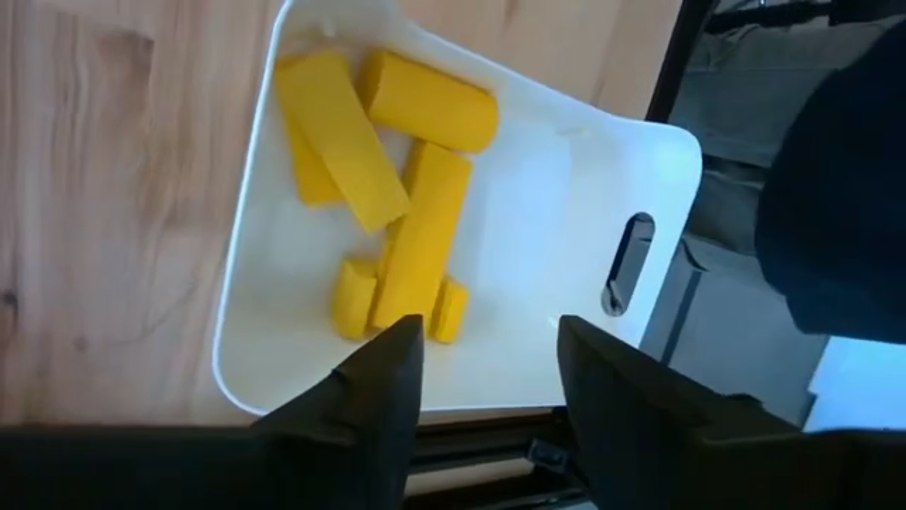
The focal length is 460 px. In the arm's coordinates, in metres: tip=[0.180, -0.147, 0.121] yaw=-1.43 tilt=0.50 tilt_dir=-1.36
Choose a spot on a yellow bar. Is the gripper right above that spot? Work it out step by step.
Yellow bar: at (439, 169)
Spot straight below the gripper: (344, 222)
Error right in the picture: about 0.042 m
Error up in the picture: about 0.025 m
Picture right, in the arm's axes = (cos(yaw), sin(yaw)) = (cos(-1.43), sin(-1.43)) = (0.140, -0.990)
Picture up, in the arm's axes = (-sin(yaw), cos(yaw)) = (0.990, 0.140)
Move = error right * picture right + error up * picture up = 0.042 * (0.140, -0.990) + 0.025 * (0.990, 0.140) = (0.031, -0.038) m
Target = tip + move = (0.180, -0.147) + (0.031, -0.038) = (0.211, -0.185) m
Distance to move = sqrt(0.031^2 + (-0.038)^2) = 0.049 m
Lined up (within 0.02 m)? 0.049 >= 0.02, so no
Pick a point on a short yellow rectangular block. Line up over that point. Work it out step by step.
Short yellow rectangular block: at (357, 278)
Spot straight below the gripper: (344, 222)
Error right in the picture: about -0.001 m
Error up in the picture: about -0.022 m
Picture right, in the arm's axes = (cos(yaw), sin(yaw)) = (cos(-1.43), sin(-1.43)) = (0.140, -0.990)
Picture up, in the arm's axes = (-sin(yaw), cos(yaw)) = (0.990, 0.140)
Move = error right * picture right + error up * picture up = -0.001 * (0.140, -0.990) + (-0.022) * (0.990, 0.140) = (-0.022, -0.002) m
Target = tip + move = (0.180, -0.147) + (-0.022, -0.002) = (0.158, -0.149) m
Distance to move = sqrt((-0.022)^2 + (-0.002)^2) = 0.022 m
Already lined up (within 0.02 m)? 0.022 >= 0.02, so no
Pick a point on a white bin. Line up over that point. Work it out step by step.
White bin: at (581, 167)
Spot straight below the gripper: (344, 222)
Error right in the picture: about 0.138 m
Error up in the picture: about 0.020 m
Picture right, in the arm's axes = (cos(yaw), sin(yaw)) = (cos(-1.43), sin(-1.43)) = (0.140, -0.990)
Picture up, in the arm's axes = (-sin(yaw), cos(yaw)) = (0.990, 0.140)
Move = error right * picture right + error up * picture up = 0.138 * (0.140, -0.990) + 0.020 * (0.990, 0.140) = (0.039, -0.134) m
Target = tip + move = (0.180, -0.147) + (0.039, -0.134) = (0.219, -0.281) m
Distance to move = sqrt(0.039^2 + (-0.134)^2) = 0.140 m
Already lined up (within 0.02 m)? 0.140 >= 0.02, so no
